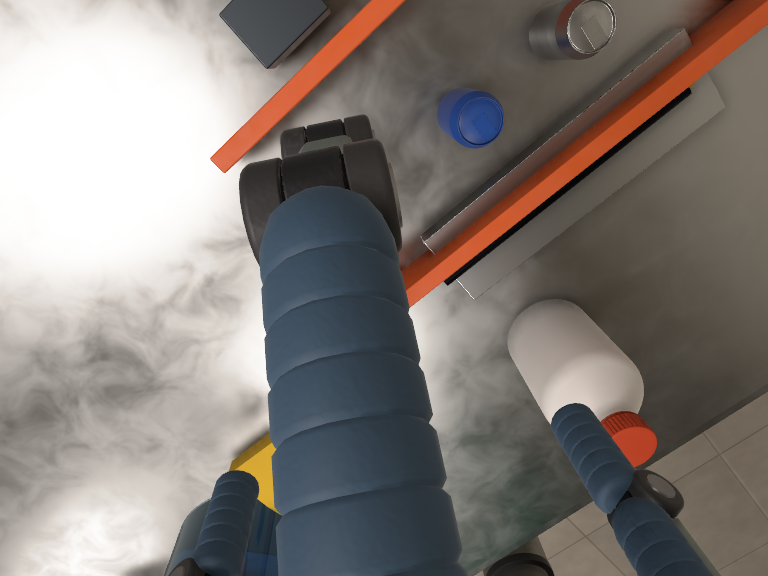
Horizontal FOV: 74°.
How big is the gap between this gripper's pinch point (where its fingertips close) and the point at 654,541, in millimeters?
89

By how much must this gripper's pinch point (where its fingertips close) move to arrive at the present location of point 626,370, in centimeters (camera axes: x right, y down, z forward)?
(24.7, 5.7, 35.1)

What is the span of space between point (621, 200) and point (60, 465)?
0.82 m

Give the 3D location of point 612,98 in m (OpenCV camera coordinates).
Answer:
(0.239, -0.198, 0.537)

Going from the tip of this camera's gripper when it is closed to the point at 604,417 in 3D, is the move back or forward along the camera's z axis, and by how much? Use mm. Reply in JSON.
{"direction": "forward", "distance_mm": 322}

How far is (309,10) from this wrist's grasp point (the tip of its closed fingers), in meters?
0.41

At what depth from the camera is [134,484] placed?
73.2 centimetres

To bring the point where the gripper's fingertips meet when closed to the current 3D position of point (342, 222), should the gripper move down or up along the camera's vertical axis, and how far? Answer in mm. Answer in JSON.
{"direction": "up", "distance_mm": 35}

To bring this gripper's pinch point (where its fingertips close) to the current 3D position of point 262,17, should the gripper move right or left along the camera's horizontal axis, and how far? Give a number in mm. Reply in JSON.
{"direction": "left", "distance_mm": 110}

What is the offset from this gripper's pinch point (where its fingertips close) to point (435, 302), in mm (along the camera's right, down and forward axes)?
(64, -9, 476)

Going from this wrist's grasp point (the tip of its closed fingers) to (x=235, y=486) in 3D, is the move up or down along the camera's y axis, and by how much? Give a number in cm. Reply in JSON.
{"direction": "down", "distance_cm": 4.1}

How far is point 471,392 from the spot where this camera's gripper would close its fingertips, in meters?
0.56

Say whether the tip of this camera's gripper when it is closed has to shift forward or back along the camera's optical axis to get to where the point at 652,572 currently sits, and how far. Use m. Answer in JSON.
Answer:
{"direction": "back", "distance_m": 0.045}

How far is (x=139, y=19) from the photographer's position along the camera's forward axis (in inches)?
19.83

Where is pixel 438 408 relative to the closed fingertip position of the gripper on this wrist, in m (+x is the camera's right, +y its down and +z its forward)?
(0.075, 0.140, 0.542)

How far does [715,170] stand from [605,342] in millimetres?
254

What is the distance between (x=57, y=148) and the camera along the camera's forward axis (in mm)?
546

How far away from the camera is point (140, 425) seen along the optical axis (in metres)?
0.69

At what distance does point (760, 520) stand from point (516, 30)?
2.43 m

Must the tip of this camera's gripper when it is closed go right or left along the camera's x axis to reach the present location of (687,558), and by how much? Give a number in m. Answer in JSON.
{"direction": "right", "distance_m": 0.075}
